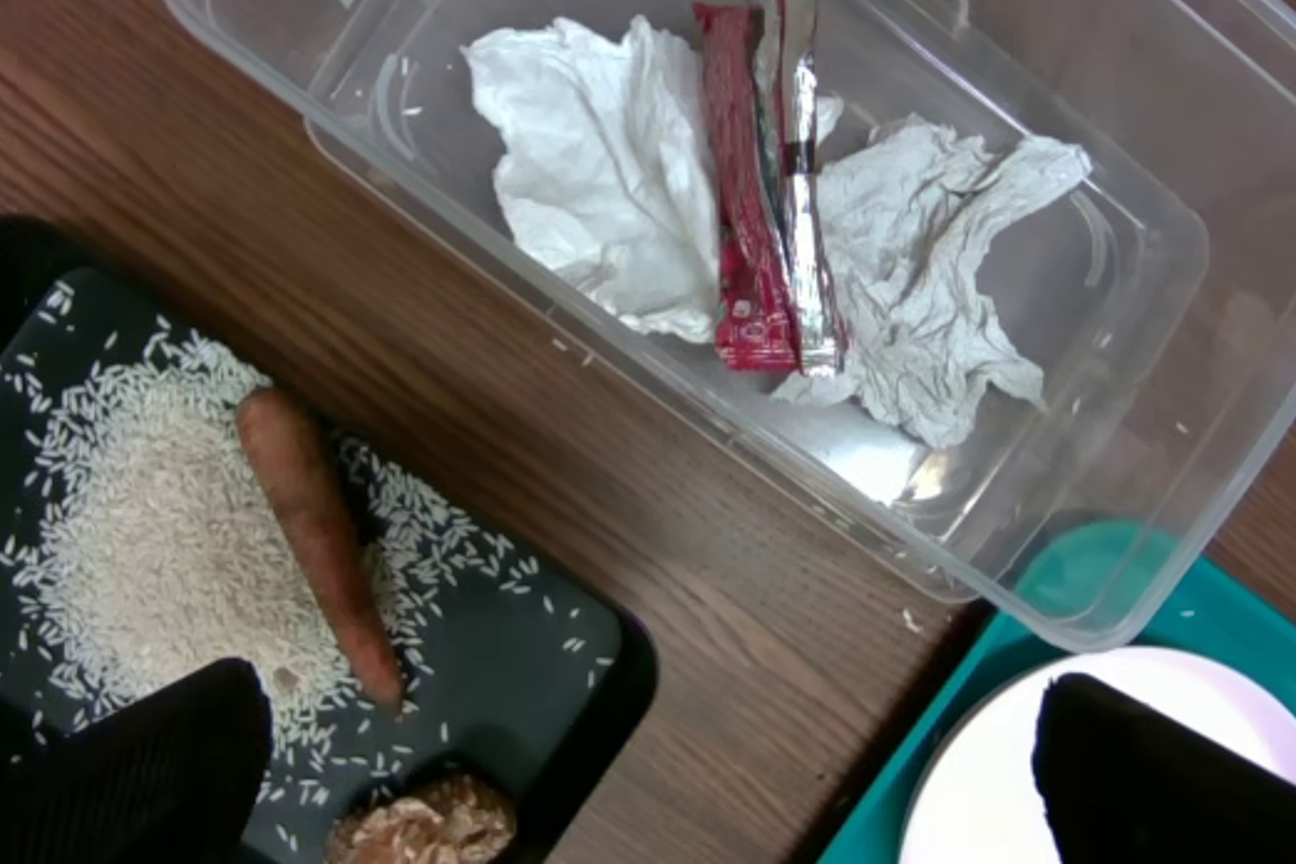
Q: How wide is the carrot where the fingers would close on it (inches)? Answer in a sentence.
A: My estimate is 0.8 inches.
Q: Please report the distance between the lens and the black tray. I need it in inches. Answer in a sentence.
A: The black tray sits about 12.1 inches away.
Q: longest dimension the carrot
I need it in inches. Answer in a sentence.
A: It comes to about 4.6 inches.
